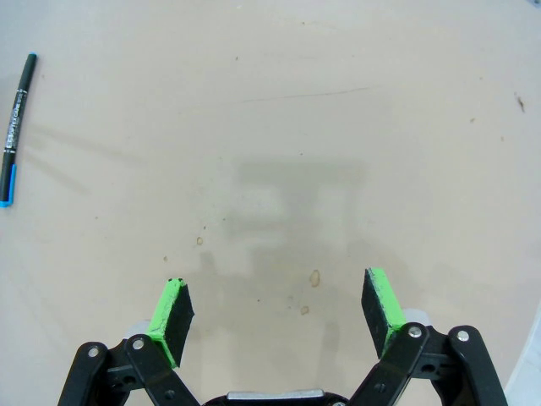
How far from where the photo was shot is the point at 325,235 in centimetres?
19.1

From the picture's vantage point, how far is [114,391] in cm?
8.2

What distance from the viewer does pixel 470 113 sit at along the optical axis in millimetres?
187

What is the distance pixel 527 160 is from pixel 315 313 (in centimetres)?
21.4

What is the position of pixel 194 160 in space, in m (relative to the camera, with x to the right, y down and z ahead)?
(-0.048, -0.032, 0.190)

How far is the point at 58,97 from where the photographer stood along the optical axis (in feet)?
0.618

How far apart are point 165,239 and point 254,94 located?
111 mm

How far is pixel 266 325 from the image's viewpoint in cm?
19.4

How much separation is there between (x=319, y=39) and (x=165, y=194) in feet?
0.485

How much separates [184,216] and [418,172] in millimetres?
157

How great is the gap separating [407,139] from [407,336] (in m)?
0.143

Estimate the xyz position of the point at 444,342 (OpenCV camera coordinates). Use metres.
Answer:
(0.058, 0.044, 0.085)

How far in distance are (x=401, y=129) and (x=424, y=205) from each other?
5.3 centimetres

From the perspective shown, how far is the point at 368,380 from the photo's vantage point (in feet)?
0.232

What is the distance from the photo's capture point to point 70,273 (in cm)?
19.3

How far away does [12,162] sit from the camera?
186 mm

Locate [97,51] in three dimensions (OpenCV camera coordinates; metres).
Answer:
(-0.133, -0.122, 0.187)

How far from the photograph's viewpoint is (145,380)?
0.073 meters
